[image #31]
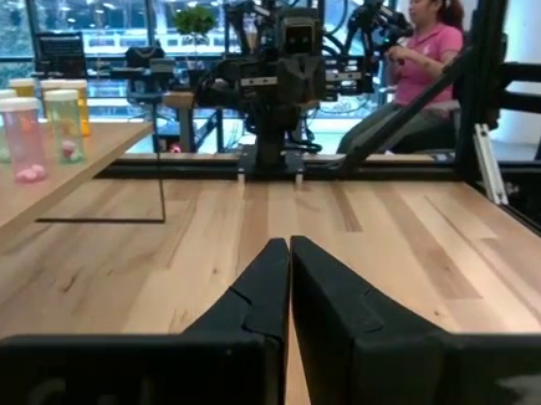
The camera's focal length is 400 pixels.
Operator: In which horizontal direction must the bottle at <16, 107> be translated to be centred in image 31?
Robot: right
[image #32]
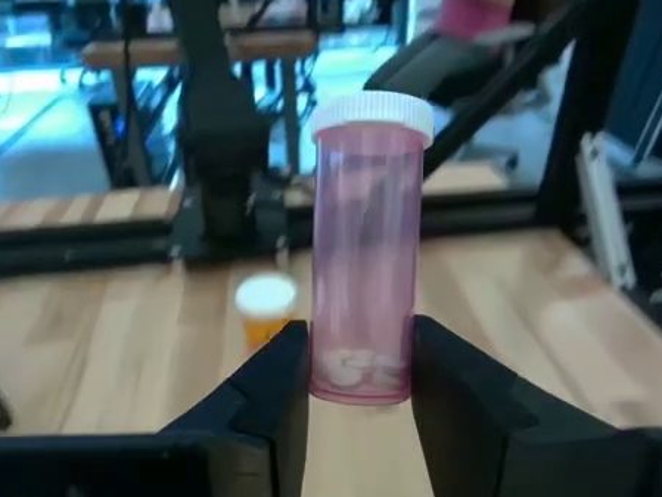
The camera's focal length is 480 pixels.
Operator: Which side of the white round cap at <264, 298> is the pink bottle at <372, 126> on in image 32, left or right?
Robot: right
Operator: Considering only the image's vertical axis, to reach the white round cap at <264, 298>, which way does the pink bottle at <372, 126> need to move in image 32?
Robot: down
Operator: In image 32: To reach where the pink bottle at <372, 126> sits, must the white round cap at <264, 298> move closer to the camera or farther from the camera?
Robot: closer
